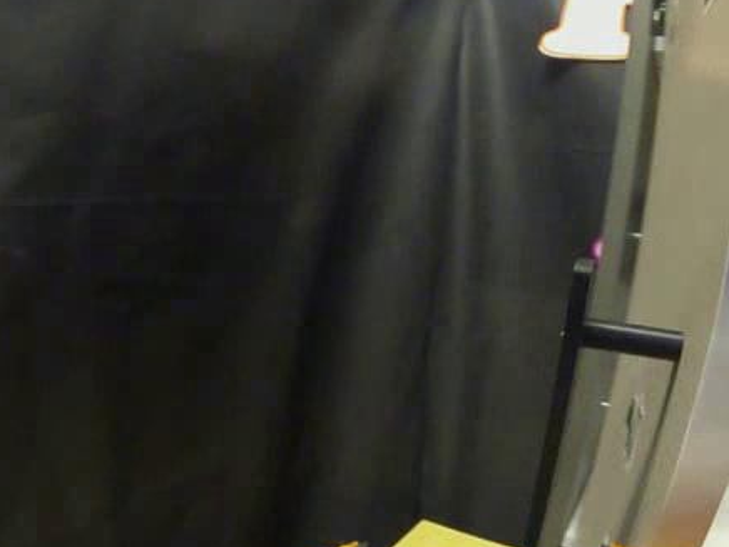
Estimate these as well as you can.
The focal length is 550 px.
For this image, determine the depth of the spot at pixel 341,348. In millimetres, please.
Maybe 797 millimetres.
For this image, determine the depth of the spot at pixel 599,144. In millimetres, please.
Maybe 736 millimetres.
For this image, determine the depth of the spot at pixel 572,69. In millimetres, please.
Maybe 749 millimetres.
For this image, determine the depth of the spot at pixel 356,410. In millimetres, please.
Maybe 797 millimetres.
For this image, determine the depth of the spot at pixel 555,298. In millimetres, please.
Maybe 791 millimetres.
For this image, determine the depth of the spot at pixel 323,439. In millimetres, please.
Maybe 792 millimetres.
